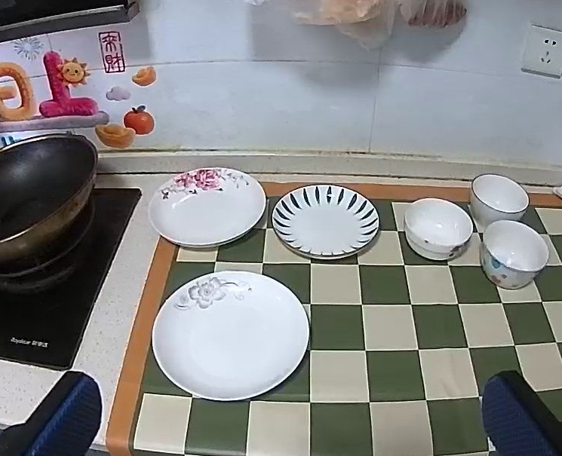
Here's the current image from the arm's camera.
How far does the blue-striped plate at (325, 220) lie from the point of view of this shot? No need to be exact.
31 inches.
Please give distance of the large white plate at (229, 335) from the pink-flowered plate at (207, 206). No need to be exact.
11 inches.
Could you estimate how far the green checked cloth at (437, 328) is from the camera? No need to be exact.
24 inches.
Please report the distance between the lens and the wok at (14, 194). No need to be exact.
29 inches.
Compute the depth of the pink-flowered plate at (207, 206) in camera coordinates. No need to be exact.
32 inches.
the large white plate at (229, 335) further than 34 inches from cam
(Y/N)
N.
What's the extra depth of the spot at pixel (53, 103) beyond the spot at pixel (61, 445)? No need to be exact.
28 inches.
